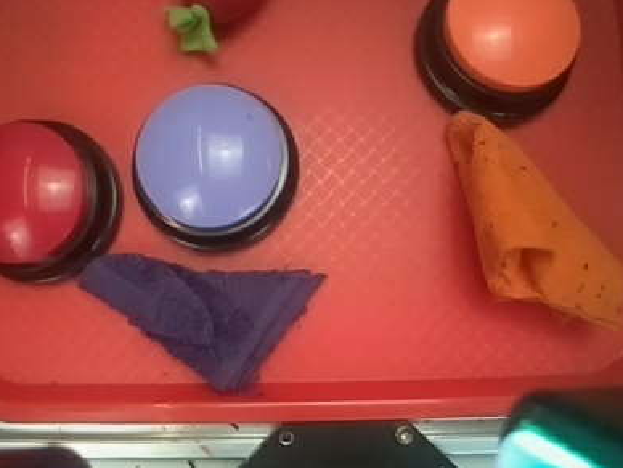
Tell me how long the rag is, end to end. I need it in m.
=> approximately 0.112m
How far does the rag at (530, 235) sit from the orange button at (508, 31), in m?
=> approximately 0.114m
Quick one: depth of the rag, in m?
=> approximately 0.227m
